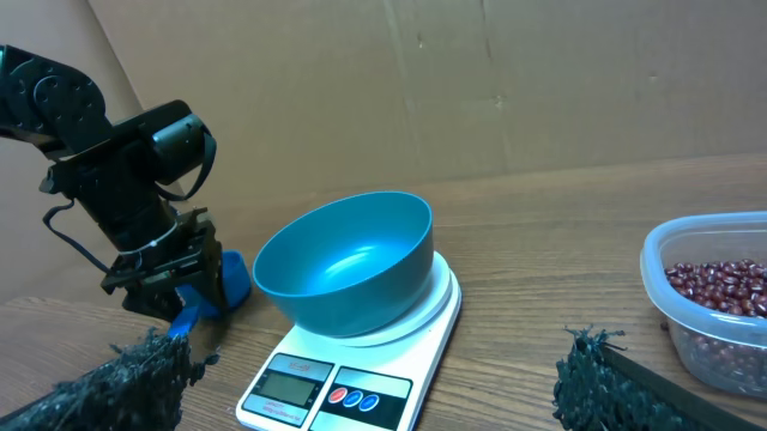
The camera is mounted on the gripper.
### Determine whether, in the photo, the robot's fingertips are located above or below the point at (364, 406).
above

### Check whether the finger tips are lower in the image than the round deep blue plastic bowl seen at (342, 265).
yes

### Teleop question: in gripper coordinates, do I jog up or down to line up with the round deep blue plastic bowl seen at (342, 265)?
down

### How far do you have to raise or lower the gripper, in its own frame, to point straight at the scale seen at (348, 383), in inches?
down: 7.1

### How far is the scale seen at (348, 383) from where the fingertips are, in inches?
9.3

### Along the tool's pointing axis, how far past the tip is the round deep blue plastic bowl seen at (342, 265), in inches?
11.4

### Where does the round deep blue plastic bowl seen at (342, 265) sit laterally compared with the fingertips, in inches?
left: 1.7

